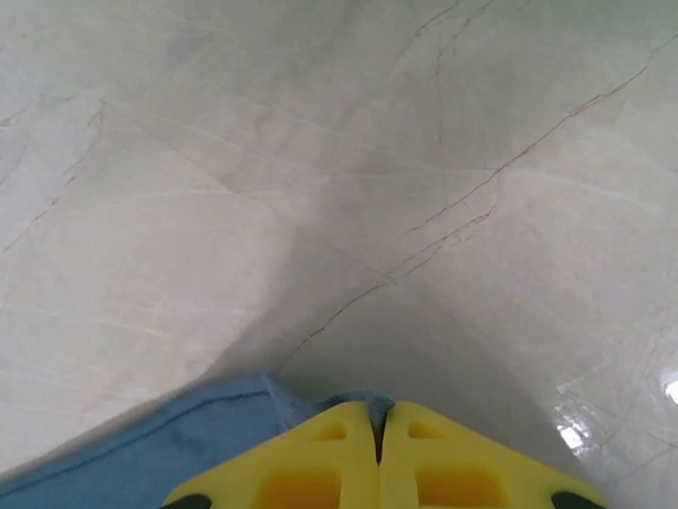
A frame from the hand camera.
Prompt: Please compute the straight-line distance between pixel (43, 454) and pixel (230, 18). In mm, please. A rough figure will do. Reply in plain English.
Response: Straight line: 139 millimetres.

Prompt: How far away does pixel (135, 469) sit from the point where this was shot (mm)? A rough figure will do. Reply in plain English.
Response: Estimated at 164 millimetres.

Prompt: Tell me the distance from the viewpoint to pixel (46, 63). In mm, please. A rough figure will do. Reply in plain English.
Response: Its depth is about 138 millimetres.

